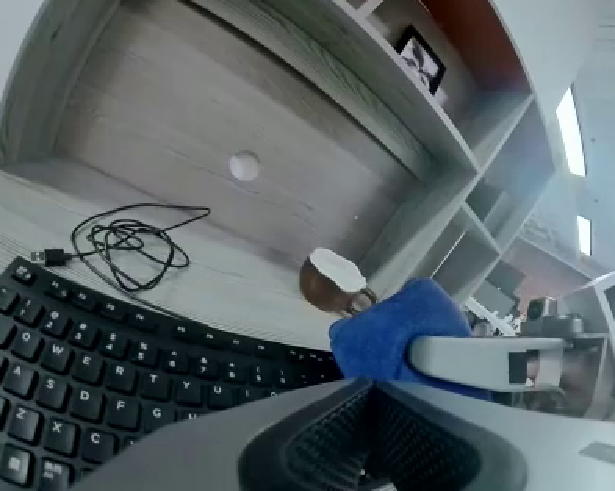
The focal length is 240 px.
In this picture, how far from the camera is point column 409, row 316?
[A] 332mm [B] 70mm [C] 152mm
C
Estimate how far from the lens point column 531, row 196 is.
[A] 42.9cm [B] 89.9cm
A
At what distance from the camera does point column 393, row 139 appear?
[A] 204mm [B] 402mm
B
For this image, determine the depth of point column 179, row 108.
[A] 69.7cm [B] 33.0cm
B
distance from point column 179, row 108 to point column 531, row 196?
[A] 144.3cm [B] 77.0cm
B
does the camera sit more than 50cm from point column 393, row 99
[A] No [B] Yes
A
